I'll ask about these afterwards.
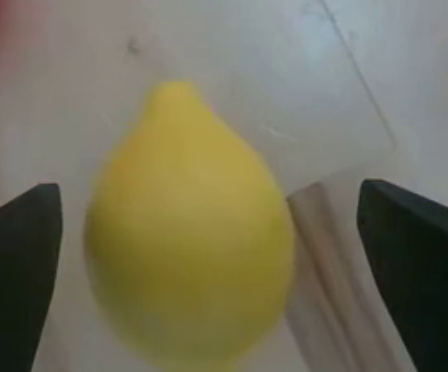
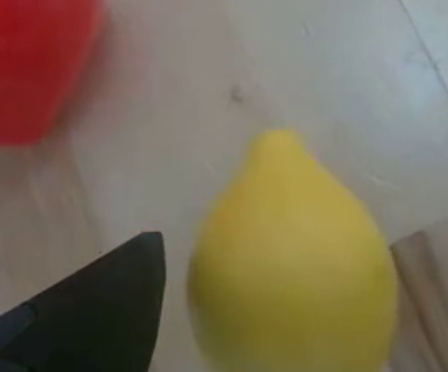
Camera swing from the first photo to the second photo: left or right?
left

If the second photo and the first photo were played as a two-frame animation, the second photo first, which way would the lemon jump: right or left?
left

